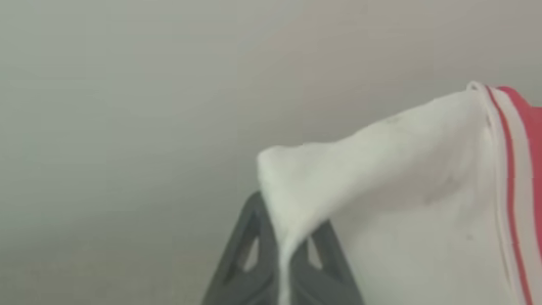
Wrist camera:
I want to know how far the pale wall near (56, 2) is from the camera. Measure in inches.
14.4 in
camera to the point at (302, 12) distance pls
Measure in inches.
14.9 in
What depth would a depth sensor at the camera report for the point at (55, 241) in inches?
19.0 in
